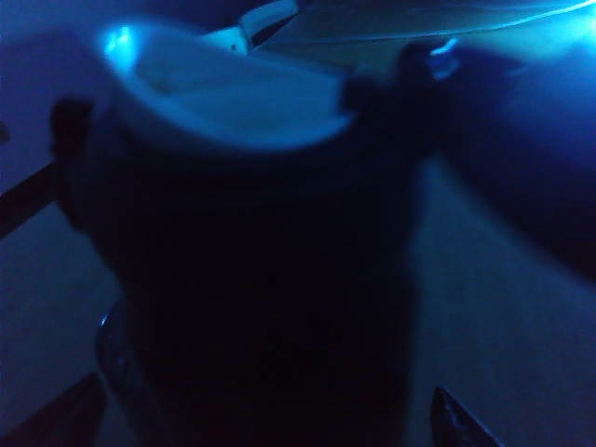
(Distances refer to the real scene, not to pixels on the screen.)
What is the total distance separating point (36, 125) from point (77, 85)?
1.236 ft

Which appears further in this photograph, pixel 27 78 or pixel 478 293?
pixel 27 78

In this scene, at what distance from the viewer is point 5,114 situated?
202.1cm

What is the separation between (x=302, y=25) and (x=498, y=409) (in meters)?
1.304

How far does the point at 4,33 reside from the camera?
1964 millimetres

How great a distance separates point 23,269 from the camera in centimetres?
38.6

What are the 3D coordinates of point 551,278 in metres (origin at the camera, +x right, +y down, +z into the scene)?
(0.185, 0.042, 0.318)

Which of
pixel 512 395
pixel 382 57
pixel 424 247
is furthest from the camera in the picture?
pixel 382 57

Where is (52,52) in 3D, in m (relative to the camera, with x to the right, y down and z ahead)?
(-1.328, -0.898, 2.249)

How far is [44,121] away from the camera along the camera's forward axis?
2241 millimetres

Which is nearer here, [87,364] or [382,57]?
[87,364]

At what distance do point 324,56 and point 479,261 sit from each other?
0.773m

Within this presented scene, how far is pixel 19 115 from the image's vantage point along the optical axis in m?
2.098

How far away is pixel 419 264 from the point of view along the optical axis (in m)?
0.344

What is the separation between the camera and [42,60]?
2190mm

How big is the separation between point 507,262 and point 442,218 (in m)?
0.075

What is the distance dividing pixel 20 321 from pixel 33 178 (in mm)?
2241

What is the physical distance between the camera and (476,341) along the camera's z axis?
276mm

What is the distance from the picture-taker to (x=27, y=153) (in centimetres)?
216.6

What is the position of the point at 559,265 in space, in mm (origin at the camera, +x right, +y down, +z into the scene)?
(197, 34, 328)

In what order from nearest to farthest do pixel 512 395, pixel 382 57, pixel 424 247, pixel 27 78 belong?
pixel 512 395, pixel 424 247, pixel 382 57, pixel 27 78

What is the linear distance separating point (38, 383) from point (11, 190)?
2227 mm

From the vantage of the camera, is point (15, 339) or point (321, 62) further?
point (321, 62)
